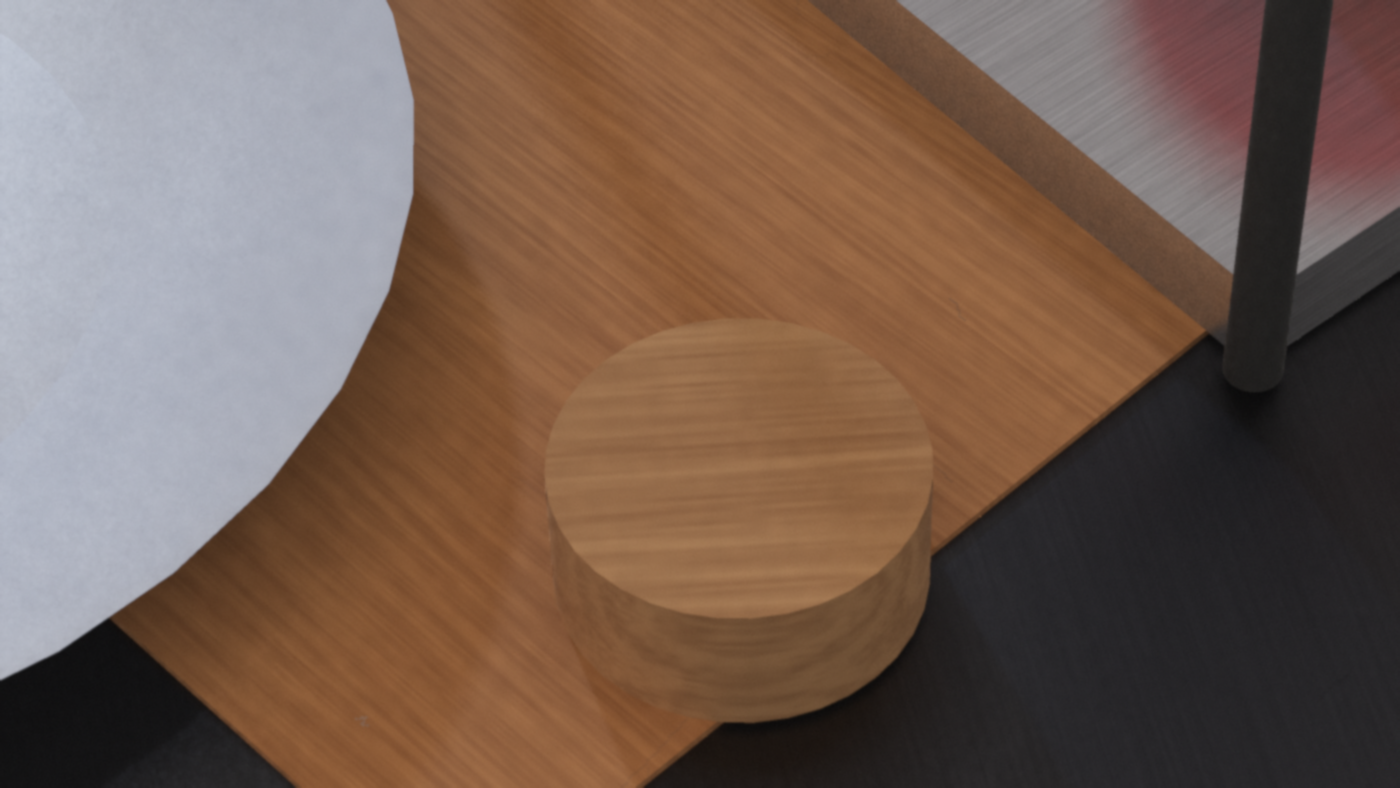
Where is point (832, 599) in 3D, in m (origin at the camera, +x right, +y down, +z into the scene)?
(0.016, 0.025, 0.488)

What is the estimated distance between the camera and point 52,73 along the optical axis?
57.6 cm

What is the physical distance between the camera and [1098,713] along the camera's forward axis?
0.504 meters

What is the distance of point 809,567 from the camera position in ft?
1.612

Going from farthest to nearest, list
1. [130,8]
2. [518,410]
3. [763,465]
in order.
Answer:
[130,8] > [518,410] > [763,465]

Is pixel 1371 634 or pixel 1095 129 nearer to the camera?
pixel 1371 634

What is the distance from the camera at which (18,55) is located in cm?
57.9

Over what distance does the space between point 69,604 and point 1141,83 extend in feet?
0.551

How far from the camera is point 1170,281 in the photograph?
1.789ft

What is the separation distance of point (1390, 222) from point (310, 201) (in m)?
0.147

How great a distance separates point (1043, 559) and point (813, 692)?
0.130 ft

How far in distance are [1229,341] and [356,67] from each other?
12.7 cm

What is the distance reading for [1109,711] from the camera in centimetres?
50.4

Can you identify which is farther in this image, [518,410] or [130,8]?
[130,8]

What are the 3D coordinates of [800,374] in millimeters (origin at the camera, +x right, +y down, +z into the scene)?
(13, -3, 512)

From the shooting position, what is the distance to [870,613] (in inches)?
19.52

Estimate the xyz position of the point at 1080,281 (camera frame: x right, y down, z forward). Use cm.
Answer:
(5.3, -1.6, 55.1)

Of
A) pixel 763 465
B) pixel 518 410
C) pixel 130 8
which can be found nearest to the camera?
pixel 763 465

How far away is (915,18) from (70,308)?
0.126 meters

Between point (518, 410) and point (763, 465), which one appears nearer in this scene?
point (763, 465)

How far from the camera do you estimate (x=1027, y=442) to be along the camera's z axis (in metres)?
0.532

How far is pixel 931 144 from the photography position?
56.8cm

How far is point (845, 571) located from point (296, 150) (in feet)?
0.361
